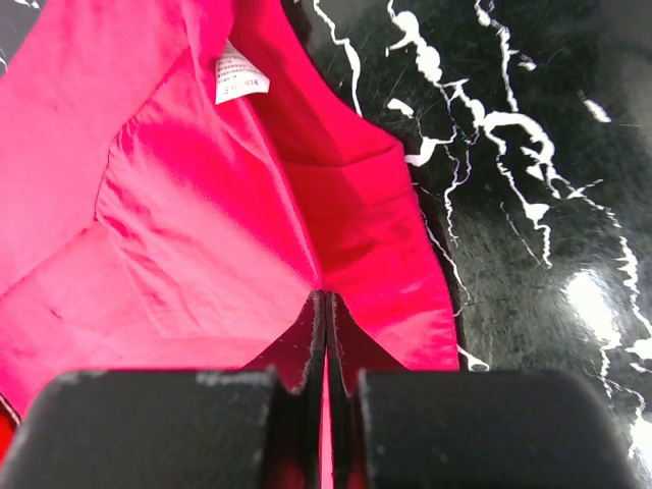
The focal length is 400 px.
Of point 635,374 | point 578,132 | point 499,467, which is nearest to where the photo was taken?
point 499,467

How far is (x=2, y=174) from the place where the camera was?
12.60 inches

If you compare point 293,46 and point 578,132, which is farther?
point 293,46

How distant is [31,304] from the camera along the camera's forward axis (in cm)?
39.7

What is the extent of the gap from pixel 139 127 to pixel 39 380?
0.412m

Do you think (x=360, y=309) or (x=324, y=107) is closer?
(x=324, y=107)

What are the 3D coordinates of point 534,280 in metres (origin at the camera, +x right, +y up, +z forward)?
(0.085, -0.013, 0.166)

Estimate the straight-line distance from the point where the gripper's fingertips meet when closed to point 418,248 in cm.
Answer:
5.7

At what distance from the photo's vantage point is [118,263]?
29.8cm

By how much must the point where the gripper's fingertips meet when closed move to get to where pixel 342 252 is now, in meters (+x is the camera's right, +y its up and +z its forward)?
(0.008, 0.018, 0.048)

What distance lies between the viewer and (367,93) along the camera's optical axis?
16.8 cm

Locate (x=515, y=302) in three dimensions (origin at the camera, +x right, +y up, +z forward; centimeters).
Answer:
(8.1, -2.3, 17.3)

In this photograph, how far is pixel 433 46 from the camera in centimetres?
15.0

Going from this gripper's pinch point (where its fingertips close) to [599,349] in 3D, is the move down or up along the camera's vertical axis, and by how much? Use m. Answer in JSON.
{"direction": "down", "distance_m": 0.023}

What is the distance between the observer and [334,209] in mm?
192

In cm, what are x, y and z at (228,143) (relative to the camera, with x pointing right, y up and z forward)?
(-5.2, 5.4, 20.4)

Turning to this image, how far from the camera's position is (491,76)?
5.70 inches

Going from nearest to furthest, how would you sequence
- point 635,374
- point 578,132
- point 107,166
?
point 578,132, point 635,374, point 107,166

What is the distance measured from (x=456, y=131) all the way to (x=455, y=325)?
90 mm

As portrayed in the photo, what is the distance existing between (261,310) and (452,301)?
0.376 feet

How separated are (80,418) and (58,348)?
1.539 feet

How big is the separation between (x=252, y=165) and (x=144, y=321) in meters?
0.180

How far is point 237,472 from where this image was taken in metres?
0.029

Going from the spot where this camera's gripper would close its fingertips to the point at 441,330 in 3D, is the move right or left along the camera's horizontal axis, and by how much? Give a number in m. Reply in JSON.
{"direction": "right", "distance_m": 0.056}

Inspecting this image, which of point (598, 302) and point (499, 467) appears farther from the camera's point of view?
point (598, 302)

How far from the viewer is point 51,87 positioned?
25.2 centimetres
